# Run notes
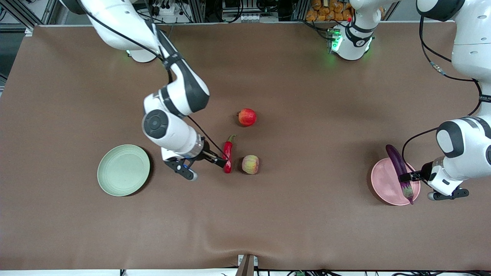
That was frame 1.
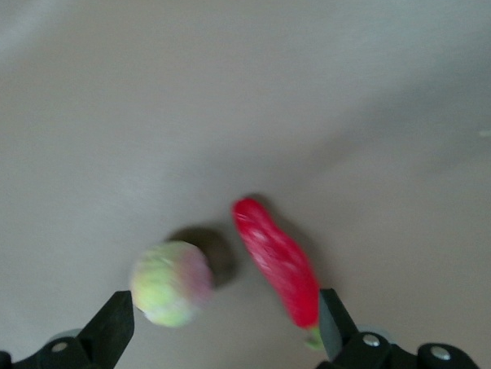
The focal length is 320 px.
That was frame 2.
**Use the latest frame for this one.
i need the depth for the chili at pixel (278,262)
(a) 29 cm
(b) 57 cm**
(a) 29 cm

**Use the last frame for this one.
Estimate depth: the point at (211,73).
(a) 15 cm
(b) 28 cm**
(b) 28 cm

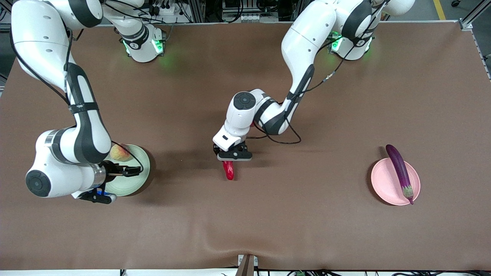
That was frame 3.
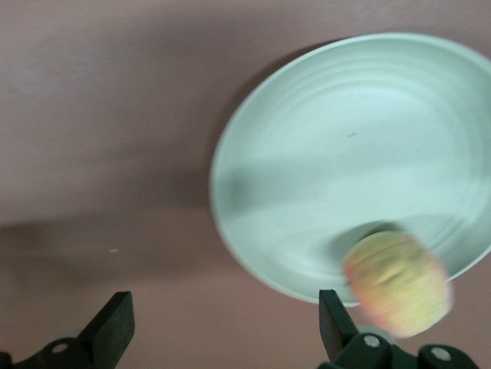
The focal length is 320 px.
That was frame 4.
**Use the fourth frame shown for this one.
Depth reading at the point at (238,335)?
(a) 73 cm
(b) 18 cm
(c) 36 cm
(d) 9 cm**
(c) 36 cm

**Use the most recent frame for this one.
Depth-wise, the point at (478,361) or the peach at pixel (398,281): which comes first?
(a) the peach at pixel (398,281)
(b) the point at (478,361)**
(a) the peach at pixel (398,281)

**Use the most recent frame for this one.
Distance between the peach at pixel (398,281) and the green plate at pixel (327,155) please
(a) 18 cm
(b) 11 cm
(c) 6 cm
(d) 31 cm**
(b) 11 cm

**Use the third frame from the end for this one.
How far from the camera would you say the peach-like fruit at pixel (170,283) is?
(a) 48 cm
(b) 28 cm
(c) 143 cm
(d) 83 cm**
(b) 28 cm

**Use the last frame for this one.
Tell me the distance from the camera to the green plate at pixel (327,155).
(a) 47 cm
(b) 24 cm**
(b) 24 cm

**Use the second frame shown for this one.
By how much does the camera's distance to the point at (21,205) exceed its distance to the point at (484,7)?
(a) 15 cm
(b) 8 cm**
(a) 15 cm

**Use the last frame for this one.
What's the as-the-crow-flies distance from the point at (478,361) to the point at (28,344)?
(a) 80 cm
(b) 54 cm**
(b) 54 cm

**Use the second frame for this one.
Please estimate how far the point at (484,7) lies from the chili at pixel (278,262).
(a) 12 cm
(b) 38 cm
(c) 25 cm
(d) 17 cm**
(c) 25 cm

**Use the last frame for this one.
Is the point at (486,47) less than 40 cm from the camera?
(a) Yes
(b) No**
(a) Yes

